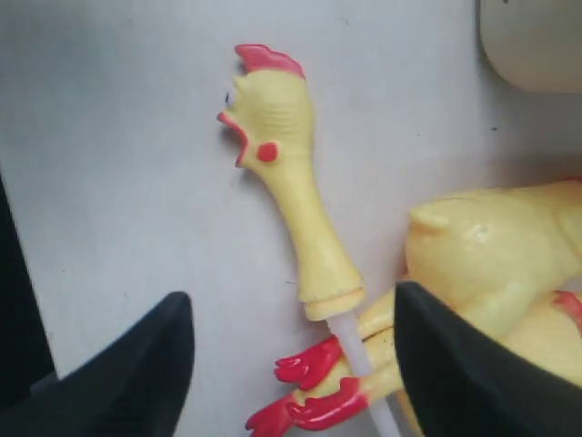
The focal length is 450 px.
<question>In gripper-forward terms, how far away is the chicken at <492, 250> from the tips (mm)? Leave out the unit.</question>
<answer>110</answer>
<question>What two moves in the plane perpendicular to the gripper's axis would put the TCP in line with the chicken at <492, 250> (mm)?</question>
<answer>106 right, then 34 down</answer>
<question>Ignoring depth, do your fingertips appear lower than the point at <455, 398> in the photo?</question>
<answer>no</answer>
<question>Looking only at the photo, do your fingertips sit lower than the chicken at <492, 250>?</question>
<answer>yes</answer>
